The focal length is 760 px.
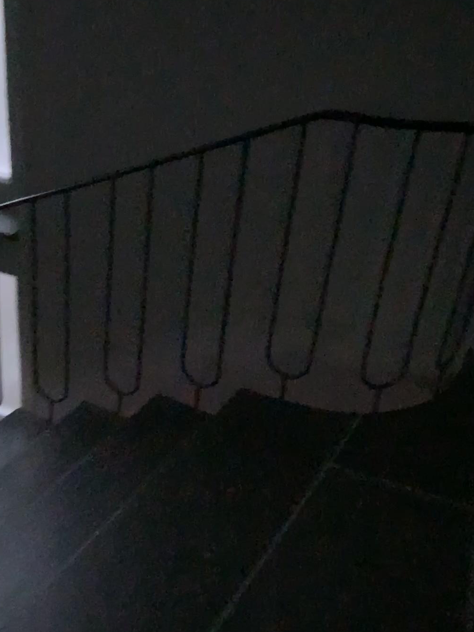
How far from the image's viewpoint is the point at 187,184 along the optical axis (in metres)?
2.63

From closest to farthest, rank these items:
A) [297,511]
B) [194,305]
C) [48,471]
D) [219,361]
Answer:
[297,511] < [48,471] < [219,361] < [194,305]

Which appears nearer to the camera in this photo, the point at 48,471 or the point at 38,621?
the point at 38,621

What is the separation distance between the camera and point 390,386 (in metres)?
2.75

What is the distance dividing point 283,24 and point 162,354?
1.33 meters

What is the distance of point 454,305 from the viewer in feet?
8.22

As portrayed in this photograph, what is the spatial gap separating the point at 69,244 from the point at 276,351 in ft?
3.00

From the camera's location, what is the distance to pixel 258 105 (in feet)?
7.99

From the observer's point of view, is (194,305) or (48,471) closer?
(48,471)

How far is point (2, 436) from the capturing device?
2764 millimetres

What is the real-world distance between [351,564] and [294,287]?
108cm

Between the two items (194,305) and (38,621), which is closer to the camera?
(38,621)

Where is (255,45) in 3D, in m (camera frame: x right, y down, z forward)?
(0.06, -0.85, 2.34)

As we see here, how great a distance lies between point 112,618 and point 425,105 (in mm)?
1629

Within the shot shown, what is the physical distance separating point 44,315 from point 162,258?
72cm

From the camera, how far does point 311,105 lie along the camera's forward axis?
2363mm

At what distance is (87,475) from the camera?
2.24 meters

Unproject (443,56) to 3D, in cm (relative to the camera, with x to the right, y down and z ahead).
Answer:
(60, -75, 215)

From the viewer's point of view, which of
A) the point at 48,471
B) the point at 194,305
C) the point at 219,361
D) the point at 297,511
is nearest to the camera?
the point at 297,511

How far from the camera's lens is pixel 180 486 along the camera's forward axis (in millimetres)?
1971

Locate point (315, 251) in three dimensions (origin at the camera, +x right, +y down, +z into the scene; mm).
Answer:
(263, -215, 2518)

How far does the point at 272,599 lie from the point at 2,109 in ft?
7.55

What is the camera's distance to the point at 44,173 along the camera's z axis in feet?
9.45
